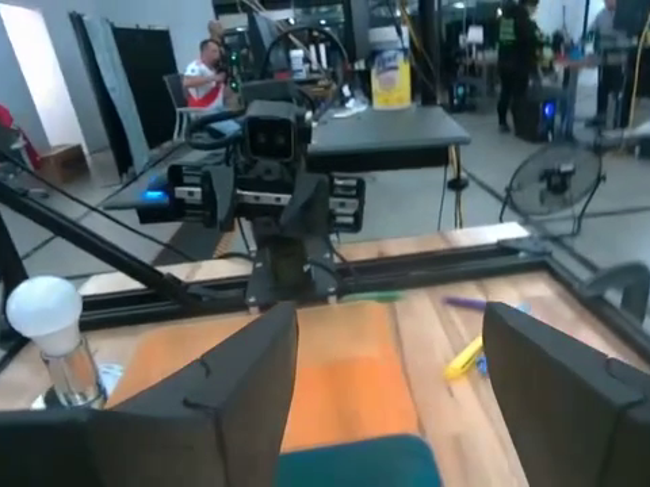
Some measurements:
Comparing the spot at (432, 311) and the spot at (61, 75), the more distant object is the spot at (61, 75).
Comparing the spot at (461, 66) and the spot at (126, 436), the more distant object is the spot at (461, 66).
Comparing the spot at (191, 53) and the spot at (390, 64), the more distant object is the spot at (191, 53).
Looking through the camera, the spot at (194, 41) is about 5.1m away.
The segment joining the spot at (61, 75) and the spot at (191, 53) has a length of 1.4m.
